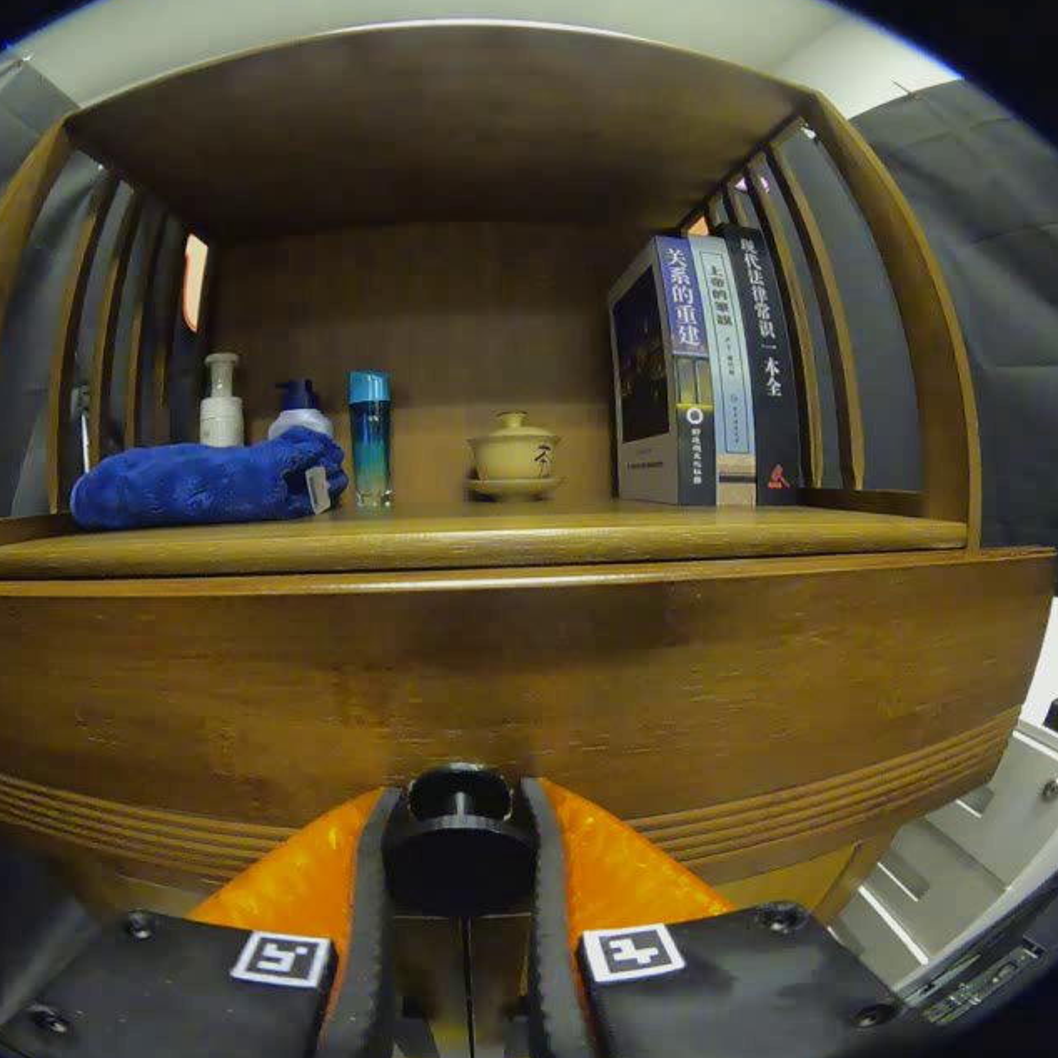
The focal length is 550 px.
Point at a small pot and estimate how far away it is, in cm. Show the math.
Pixel: (511, 453)
Endpoints: (471, 445), (554, 445)
Size in pixels = 554 - 471 = 83 px
Real size ~ 7.3 cm
Depth = focal length * real size / size in pixels = 550 * 7.3 / 83 = 48.4 cm
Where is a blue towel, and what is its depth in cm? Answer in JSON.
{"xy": [186, 483], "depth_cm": 32.1}
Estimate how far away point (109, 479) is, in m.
0.32
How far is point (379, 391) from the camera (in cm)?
49.7
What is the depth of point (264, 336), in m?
0.54
